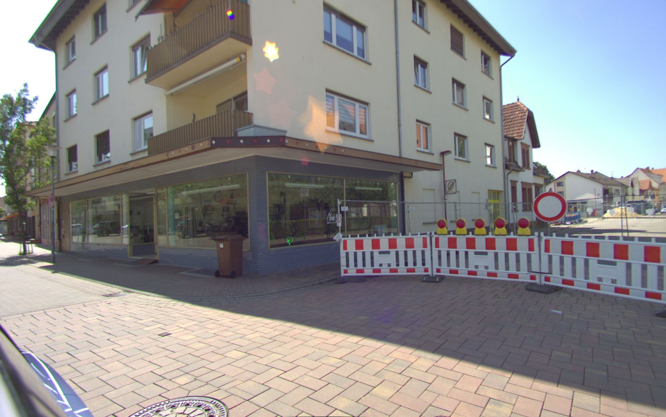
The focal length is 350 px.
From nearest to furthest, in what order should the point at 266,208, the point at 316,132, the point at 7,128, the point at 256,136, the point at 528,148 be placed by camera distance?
1. the point at 256,136
2. the point at 266,208
3. the point at 316,132
4. the point at 7,128
5. the point at 528,148

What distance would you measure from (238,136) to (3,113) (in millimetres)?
18873

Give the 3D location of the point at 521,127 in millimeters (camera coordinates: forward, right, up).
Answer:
(25522, 14283, 5687)

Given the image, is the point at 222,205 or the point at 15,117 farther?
the point at 15,117

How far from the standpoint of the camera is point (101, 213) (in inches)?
770

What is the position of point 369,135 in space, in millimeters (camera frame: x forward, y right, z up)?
(12941, 1569, 2598)

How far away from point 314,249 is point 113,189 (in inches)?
391

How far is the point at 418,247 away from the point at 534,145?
25.6 m

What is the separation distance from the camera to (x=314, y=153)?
9253mm

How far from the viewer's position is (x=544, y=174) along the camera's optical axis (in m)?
29.2

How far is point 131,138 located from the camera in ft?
45.3

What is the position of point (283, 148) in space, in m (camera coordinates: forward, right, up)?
(8.54, -1.10, 1.40)

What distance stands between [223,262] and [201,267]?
7.76 ft

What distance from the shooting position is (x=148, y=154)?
11.6 m

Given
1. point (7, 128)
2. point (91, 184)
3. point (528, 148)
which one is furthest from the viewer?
point (528, 148)

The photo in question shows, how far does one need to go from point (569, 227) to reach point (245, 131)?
2983 centimetres

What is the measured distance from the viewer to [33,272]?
12.1 meters

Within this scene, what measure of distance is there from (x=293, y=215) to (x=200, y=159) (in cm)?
635

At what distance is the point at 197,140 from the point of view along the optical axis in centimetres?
978

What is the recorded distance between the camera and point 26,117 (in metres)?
19.5

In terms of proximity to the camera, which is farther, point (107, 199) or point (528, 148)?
point (528, 148)

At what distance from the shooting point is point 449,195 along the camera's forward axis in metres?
17.3

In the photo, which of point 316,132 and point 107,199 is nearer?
point 316,132
